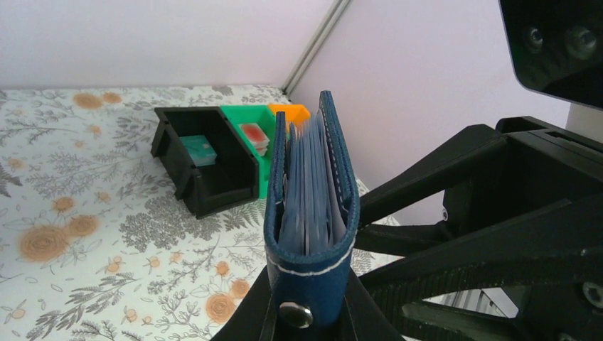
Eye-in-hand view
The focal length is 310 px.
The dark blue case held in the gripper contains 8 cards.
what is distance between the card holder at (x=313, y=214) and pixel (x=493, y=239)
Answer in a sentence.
They're about 0.058 meters apart.
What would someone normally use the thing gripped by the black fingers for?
It looks like a small wallet or card holder, normally used for keeping cards together.
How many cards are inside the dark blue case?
The dark blue case contains 8 cards.
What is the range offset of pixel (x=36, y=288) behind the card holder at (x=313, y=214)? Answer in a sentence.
Pixel (x=36, y=288) is 0.258 meters farther back.
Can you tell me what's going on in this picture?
A black robotic gripper holds a dark blue stitched case with a snap button above a floral-covered surface, with black, green and orange bins in the background.
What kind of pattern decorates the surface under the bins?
Orange flowers and grey leafy sprigs
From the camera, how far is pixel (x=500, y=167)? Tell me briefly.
Around 0.124 meters.
